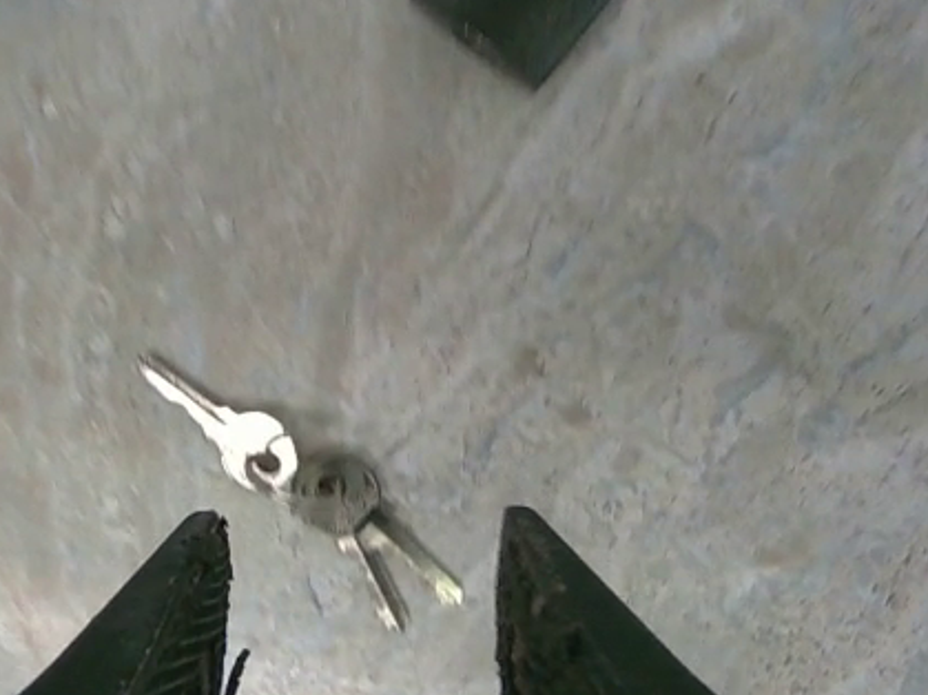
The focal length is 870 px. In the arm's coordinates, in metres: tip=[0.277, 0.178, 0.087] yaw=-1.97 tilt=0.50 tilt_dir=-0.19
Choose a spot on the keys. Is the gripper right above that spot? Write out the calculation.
Keys: at (284, 470)
Where the gripper would land: (403, 427)
Gap right in the image ≈ -0.024 m
Gap up in the image ≈ -0.009 m
Image right, in the arm's axes = (cos(yaw), sin(yaw)) = (cos(-1.97), sin(-1.97)) = (-0.389, -0.921)
Image up, in the arm's axes = (-sin(yaw), cos(yaw)) = (0.921, -0.389)
Move = gap right × image right + gap up × image up = -0.024 × (-0.389, -0.921) + (-0.009) × (0.921, -0.389) = (0.001, 0.026) m
New position = tip + move = (0.277, 0.178) + (0.001, 0.026) = (0.278, 0.204) m
Distance to move = √(0.001² + 0.026²) = 0.026 m
Lined up (within 0.02 m)? 0.026 ≥ 0.02, so no
